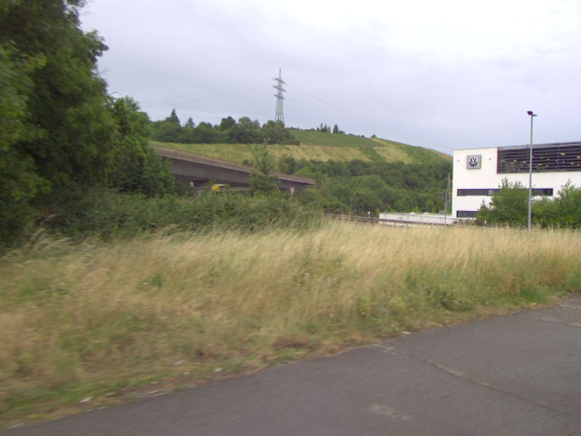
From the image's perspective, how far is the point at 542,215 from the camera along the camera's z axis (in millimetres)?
47342

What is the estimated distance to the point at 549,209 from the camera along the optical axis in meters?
47.6

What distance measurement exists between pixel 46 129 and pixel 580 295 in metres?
12.3

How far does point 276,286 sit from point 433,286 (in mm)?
2467

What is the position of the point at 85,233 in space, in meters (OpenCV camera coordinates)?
(-5.03, 0.37, 13.43)

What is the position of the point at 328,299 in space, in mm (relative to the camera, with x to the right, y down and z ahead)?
(483, 988, 6817)

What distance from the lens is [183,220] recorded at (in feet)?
51.9

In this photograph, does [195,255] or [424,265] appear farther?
[195,255]

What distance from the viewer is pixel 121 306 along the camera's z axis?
6645mm

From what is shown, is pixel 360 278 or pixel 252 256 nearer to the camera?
pixel 360 278

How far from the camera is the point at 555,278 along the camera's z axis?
10291 millimetres

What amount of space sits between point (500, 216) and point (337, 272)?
44.5m

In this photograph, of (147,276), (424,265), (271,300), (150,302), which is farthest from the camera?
(147,276)

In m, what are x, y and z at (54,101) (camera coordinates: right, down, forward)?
(-6.31, -3.00, 14.66)

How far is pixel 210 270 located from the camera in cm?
832

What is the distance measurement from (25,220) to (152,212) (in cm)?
307

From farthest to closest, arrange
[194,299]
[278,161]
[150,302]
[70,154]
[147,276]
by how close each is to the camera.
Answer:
[278,161] → [70,154] → [147,276] → [194,299] → [150,302]

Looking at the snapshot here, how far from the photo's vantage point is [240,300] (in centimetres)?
693

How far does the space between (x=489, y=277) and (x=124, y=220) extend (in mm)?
9581

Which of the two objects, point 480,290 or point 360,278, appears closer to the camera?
point 360,278

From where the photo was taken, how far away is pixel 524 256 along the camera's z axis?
33.4 ft

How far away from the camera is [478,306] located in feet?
24.1

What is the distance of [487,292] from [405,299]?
178 cm
